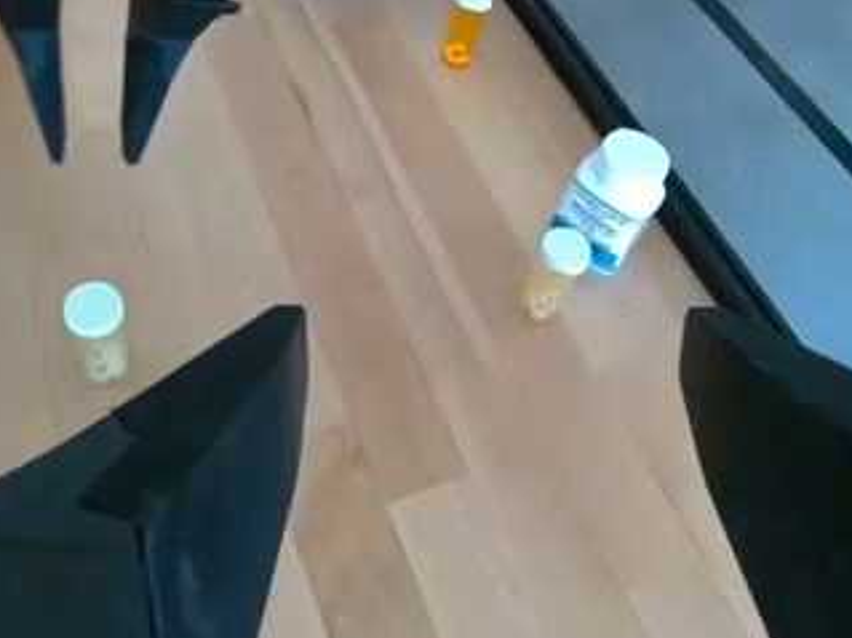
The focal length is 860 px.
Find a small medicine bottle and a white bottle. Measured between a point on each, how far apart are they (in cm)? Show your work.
Small medicine bottle: pixel (94, 310), depth ~ 39.6 cm
White bottle: pixel (615, 193), depth ~ 49.2 cm
Offset in the image plane ~ 26.9 cm
Depth offset = 49.2 - 39.6 = 9.6 cm
Straight-line distance = sqrt(offset in the image plane**2 + depth offset**2) = sqrt(26.9**2 + 9.6**2) = 28.6 cm
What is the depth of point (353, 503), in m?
0.419
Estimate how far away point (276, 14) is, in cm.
63.5
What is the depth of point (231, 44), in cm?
60.9
